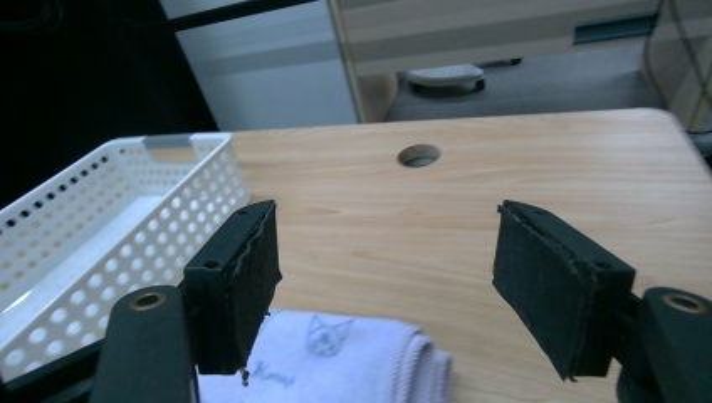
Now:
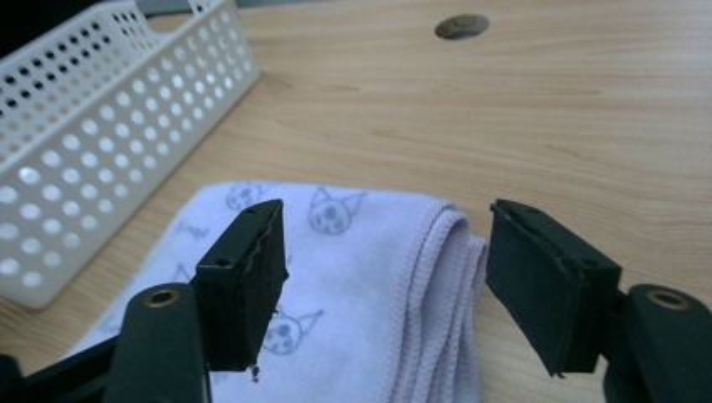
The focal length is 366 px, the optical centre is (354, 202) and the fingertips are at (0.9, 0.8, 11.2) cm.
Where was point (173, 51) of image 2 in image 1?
[182, 190]
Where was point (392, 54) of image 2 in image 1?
[363, 180]
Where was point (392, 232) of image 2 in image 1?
[375, 355]
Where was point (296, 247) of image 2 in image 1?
[298, 369]
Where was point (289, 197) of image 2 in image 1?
[289, 325]
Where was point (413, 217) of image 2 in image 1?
[391, 341]
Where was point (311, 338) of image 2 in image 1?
out of view
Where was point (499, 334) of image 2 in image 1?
out of view
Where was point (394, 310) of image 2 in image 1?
out of view
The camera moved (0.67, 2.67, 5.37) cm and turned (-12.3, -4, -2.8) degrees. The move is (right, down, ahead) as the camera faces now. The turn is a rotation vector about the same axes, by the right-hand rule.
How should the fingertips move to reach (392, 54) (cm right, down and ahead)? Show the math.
Same point in image 1: (363, 180)
Lens distortion: small
Without the rotation = (363, 180) rotated by (12.3, 4, 2.8) degrees = (393, 100)
Disparity in y = 100 - 54 = 46 px
Pixels from centre = 100 - 202 = -102 px
Depth = (focal length · move down - pixels from centre · move ahead) / disparity = (366 · 2.67 - (-102) · 5.37) / 46 = (977.22 - (-547.74)) / 46 = 1524.96 / 46 = 33.2 cm
Right of the camera = (x - centre x) · depth / focal length = (392 - 354) · 33.2 / 366 = 3.4 cm
Down from the camera = (y - centre y) · depth / focal length = (54 - 202) · 33.2 / 366 = -13.4 cm
From the fingertips = (right, down, depth) - fingertips = (3.4, -13.4, 33.2) - (0.9, 0.8, 11.2) = (2.5, -14.2, 22.0) cm
Between the fingers? no
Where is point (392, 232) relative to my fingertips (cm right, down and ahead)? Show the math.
Same point in image 1: (375, 355)
Lens distortion: small
Without the rotation = (375, 355) rotated by (12.3, 4, 2.8) degrees = (393, 271)
Disparity in y = 271 - 232 = 39 px
Pixels from centre = 271 - 202 = 69 px
Depth = (focal length · move down - pixels from centre · move ahead) / disparity = (366 · 2.67 - 69 · 5.37) / 39 = (977.22 - 370.53) / 39 = 606.69 / 39 = 15.6 cm
Right of the camera = (x - centre x) · depth / focal length = (392 - 354) · 15.6 / 366 = 1.6 cm
Down from the camera = (y - centre y) · depth / focal length = (232 - 202) · 15.6 / 366 = 1.3 cm
From the fingertips = (right, down, depth) - fingertips = (1.6, 1.3, 15.6) - (0.9, 0.8, 11.2) = (0.7, 0.5, 4.4) cm
Between the fingers? no
